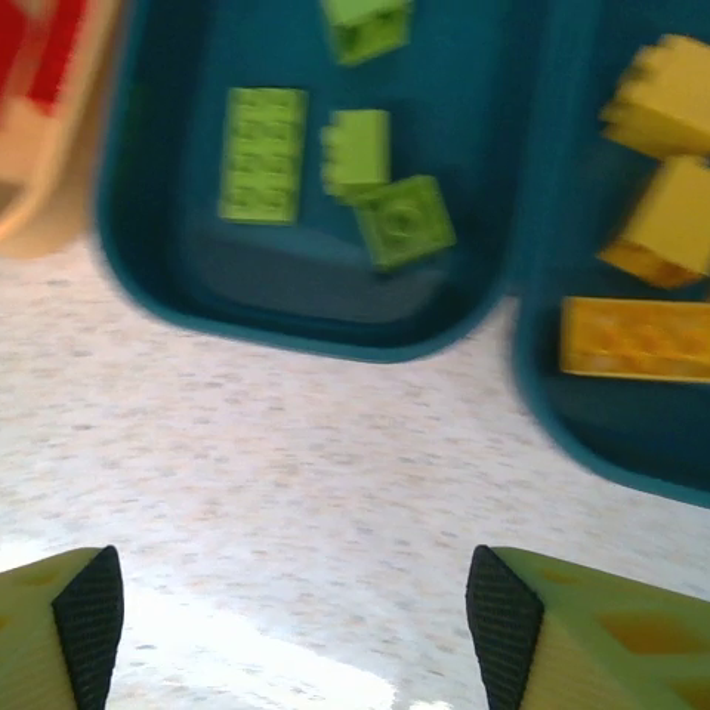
**From the camera's view, to reach the light orange tray located at x=33, y=210, which way must the dark teal plastic tray located at x=299, y=323 travel horizontally?**
left

**If the gripper travels 0.069 m the way it's pointing, do its fingertips pass the point level with the light orange tray located at x=33, y=210?**
no

**moving the gripper 0.4 m forward: do the fingertips end up past the dark teal plastic tray located at x=299, y=323?**
yes

**To bring the light orange tray located at x=33, y=210 over to the dark teal plastic tray located at x=299, y=323, does the robot need to move it down or up in the image?**
down

